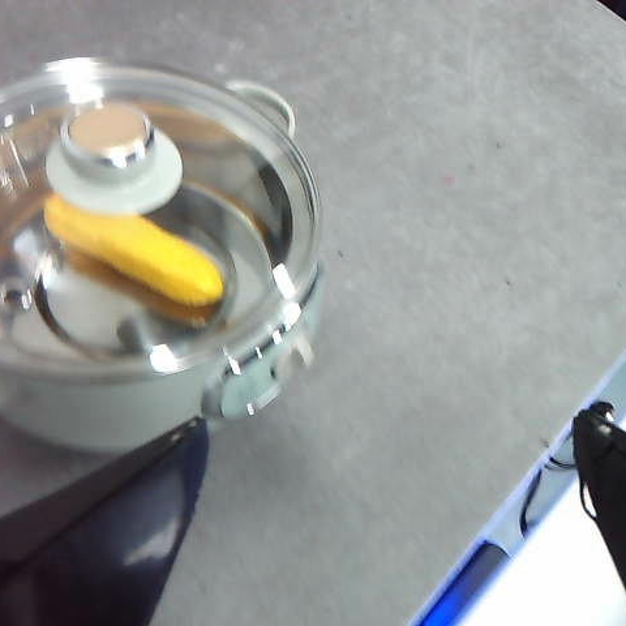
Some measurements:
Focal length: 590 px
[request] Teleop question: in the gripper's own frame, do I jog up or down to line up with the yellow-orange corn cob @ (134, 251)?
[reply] down
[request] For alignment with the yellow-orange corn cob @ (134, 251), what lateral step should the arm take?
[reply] left: 176mm
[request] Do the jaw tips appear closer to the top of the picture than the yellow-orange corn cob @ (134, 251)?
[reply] no
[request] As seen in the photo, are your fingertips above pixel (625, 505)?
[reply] yes
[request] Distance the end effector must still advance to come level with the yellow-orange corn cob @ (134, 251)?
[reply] 281mm
